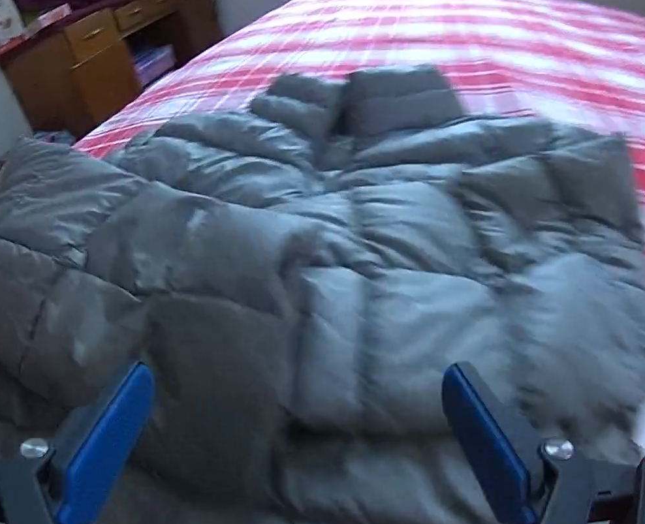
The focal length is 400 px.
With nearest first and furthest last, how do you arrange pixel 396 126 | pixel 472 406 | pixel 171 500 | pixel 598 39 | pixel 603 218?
pixel 472 406
pixel 171 500
pixel 603 218
pixel 396 126
pixel 598 39

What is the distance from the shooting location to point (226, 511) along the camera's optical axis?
0.132 metres

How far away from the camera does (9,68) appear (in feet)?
4.209

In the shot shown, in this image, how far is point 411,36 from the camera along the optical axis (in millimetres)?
610

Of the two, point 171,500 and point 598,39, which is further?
point 598,39

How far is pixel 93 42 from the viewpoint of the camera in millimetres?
1275

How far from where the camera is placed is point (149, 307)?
0.172 metres

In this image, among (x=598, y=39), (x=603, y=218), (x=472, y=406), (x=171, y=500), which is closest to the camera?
(x=472, y=406)

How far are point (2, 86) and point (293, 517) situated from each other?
2.161 metres

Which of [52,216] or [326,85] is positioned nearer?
[52,216]

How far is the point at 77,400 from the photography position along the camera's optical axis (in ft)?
0.535

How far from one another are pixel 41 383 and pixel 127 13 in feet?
6.124

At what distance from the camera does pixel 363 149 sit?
310mm

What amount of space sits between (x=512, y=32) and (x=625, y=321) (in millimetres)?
695

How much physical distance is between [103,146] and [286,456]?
0.488 meters

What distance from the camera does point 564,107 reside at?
37.3 centimetres

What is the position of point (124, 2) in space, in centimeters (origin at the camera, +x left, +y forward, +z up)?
(87.4, 137.0, 117.7)

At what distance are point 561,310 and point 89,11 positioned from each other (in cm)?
181.4

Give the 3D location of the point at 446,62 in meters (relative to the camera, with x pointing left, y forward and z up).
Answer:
(-0.180, 0.497, 0.279)

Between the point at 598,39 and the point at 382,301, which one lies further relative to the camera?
the point at 598,39

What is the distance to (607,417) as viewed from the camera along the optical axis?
119 mm

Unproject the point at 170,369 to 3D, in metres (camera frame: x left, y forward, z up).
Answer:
(0.065, 0.160, -0.047)

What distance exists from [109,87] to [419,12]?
132.3 cm
